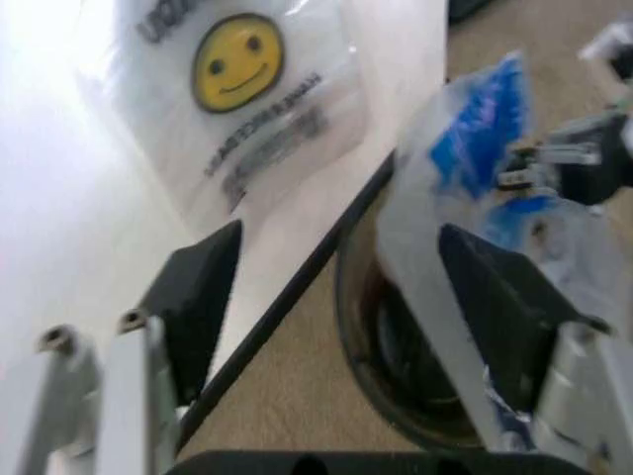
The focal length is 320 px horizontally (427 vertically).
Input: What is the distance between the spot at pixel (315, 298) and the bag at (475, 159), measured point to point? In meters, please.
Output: 0.484 meters
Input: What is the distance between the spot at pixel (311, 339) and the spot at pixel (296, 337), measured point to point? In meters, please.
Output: 0.034 meters
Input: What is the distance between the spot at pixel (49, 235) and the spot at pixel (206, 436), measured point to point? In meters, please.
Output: 0.418 meters
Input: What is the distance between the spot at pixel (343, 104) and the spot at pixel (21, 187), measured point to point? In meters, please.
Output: 0.413 meters
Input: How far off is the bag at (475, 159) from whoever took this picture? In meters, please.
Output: 0.277 meters
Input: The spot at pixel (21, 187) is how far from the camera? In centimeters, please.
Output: 33.2 centimeters
